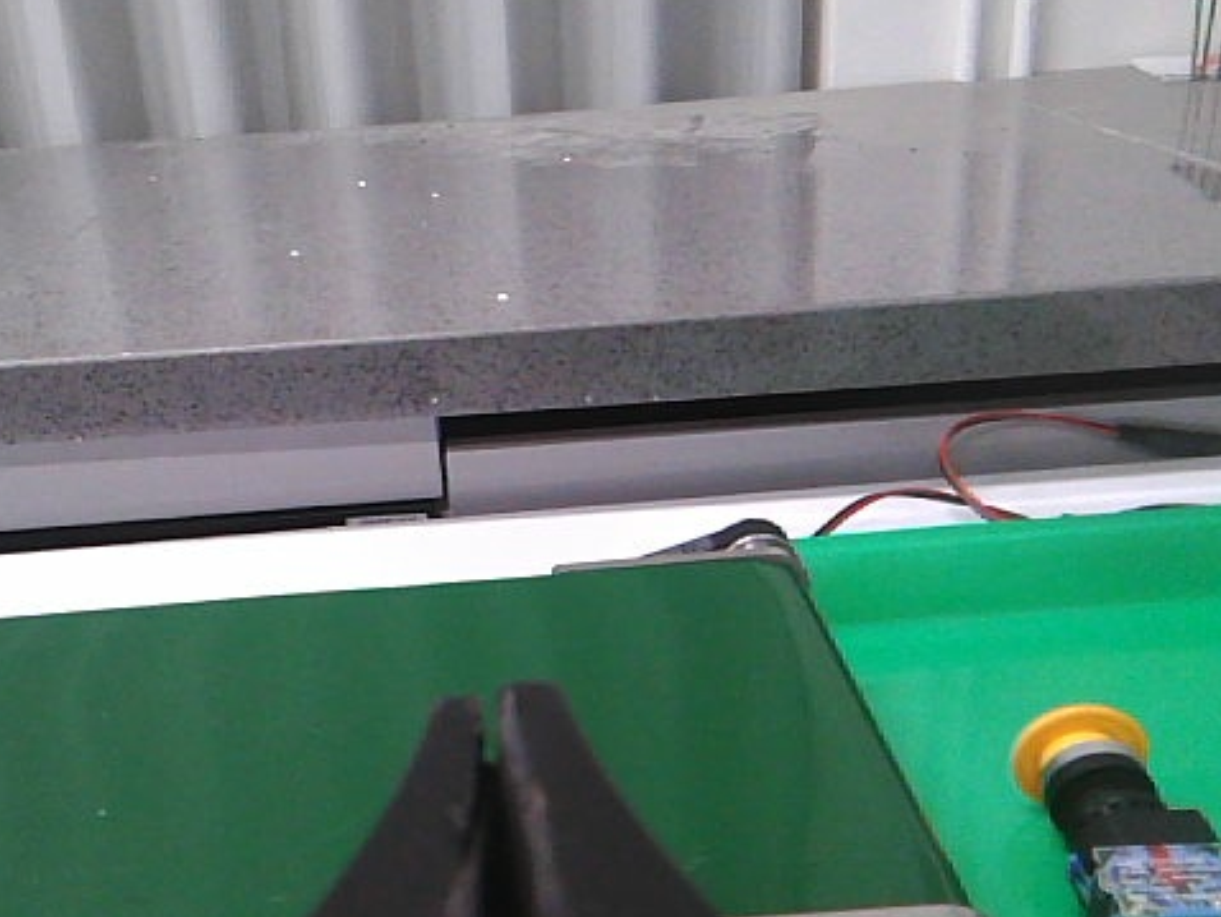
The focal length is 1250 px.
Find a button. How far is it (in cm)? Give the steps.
Pixel: (1117, 846)
Edge pixels: (1071, 881), (1211, 825)
Span in the image = √((1211 - 1071)² + (881 - 825)²) = 151 px
True span ≈ 3.8 cm
Depth = focal length × true span / span in the image = 1250 × 3.8 / 151 = 31.5 cm
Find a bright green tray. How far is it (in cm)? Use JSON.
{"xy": [1102, 601], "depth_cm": 48.0}
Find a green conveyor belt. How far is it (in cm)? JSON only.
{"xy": [185, 757], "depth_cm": 32.6}
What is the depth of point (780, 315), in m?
0.545
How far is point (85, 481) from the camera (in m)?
0.583
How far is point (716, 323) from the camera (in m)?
0.546
